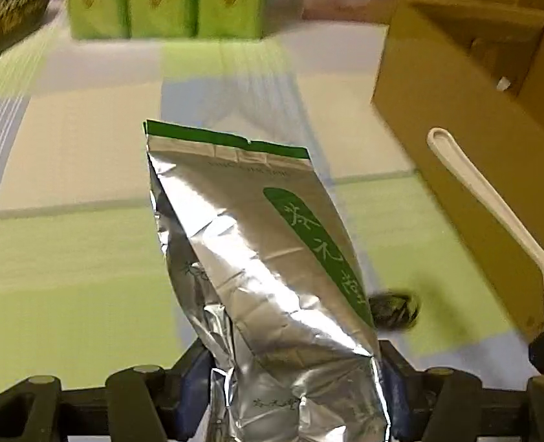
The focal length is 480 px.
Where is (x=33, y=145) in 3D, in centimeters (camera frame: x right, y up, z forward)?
(-22.5, 7.2, 41.7)

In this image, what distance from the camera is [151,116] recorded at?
0.458 metres

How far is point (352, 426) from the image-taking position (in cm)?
11.4

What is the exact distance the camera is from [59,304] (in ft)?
1.010

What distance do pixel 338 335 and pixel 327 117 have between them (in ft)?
1.265

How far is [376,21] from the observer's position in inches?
25.66

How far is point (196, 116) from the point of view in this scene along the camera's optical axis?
1.519 ft

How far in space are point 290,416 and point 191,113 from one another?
0.389 m

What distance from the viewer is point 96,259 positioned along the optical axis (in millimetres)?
337

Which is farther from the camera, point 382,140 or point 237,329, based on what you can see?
point 382,140

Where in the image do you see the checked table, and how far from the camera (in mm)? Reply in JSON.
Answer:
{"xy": [46, 235], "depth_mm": 348}

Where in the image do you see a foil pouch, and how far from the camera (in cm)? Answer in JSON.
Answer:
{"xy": [266, 273], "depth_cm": 12.4}

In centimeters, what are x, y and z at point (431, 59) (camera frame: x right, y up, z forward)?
(13.0, 13.4, 37.1)

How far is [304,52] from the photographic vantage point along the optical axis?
57.2 cm

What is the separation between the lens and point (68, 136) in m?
0.428

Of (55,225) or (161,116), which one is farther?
(161,116)

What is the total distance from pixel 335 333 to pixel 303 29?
574mm

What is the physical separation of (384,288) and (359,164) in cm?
13.7

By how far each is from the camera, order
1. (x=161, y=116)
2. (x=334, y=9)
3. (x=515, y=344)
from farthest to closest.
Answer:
(x=334, y=9)
(x=161, y=116)
(x=515, y=344)
